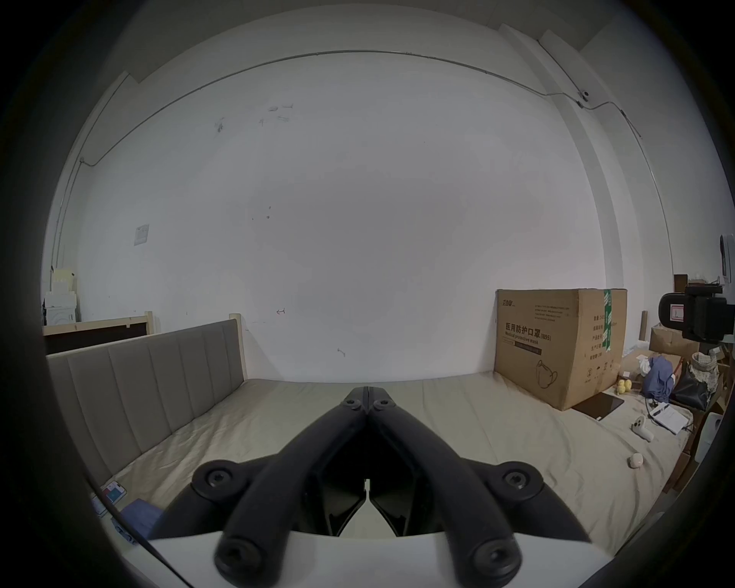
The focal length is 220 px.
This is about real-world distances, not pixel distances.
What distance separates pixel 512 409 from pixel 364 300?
88.0 cm

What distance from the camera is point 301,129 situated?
1123 mm

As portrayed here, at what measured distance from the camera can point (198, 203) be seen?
1.108 meters

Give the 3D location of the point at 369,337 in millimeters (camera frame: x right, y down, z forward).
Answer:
(8, 231, 1145)

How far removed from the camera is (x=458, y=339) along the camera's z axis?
1158 mm

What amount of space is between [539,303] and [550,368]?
296mm

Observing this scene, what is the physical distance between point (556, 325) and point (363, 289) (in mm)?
948

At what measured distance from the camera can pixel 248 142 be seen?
111.4 centimetres

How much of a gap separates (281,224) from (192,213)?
73.9 cm

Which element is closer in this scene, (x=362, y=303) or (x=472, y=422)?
(x=472, y=422)

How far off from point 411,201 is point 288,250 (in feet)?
2.435

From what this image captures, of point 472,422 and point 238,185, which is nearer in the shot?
point 472,422

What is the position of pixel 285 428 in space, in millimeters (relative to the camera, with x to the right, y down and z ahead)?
(-300, 483, 653)

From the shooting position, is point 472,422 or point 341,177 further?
point 341,177

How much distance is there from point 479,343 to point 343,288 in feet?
2.798

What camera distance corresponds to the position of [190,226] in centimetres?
110.8

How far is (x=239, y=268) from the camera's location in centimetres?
112.3

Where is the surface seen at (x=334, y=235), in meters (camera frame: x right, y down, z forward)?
(-0.182, -0.320, 1.136)

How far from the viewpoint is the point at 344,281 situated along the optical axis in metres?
1.140

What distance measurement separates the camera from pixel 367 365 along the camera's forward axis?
114.4 centimetres

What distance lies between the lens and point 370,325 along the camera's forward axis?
1145 millimetres
